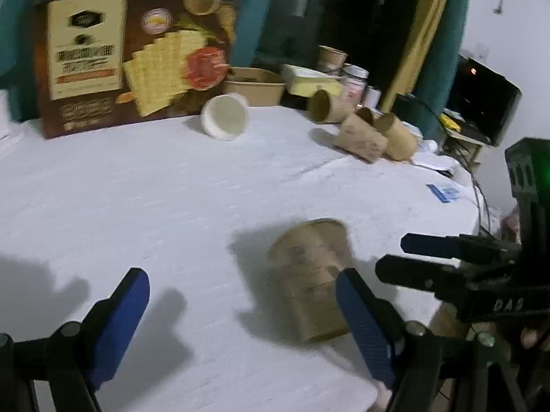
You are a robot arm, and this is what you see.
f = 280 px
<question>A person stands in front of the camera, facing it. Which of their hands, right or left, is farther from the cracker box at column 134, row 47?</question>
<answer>left</answer>
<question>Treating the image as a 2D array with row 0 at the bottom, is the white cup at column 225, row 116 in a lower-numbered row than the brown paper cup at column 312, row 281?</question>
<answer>no</answer>
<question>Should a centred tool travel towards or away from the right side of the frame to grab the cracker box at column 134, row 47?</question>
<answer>away from</answer>
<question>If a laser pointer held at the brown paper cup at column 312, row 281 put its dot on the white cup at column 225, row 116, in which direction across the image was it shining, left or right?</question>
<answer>left</answer>
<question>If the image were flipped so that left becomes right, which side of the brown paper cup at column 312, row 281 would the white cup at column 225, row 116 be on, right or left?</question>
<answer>right</answer>
